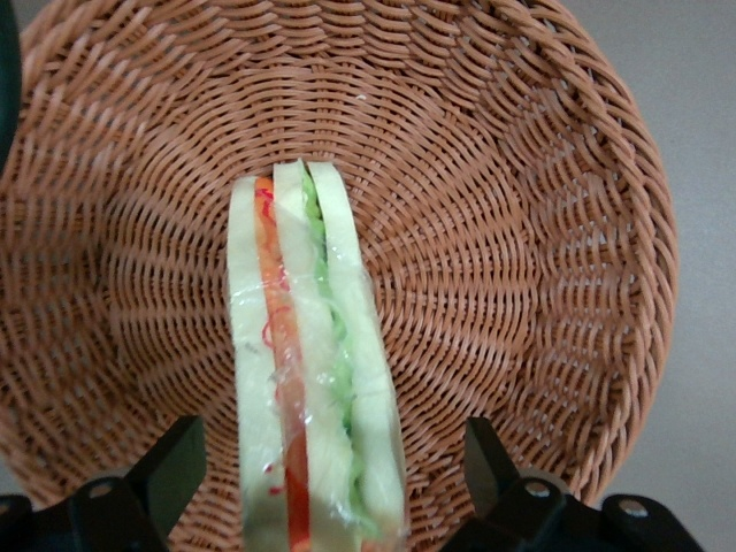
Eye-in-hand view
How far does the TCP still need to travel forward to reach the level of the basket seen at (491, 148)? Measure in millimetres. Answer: 62 mm
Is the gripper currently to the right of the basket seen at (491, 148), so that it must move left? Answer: nope
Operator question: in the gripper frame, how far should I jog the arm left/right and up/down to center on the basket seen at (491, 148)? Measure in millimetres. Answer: 69 mm to the right and 106 mm up
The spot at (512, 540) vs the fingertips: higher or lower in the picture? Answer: lower
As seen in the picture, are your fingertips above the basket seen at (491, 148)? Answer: nope
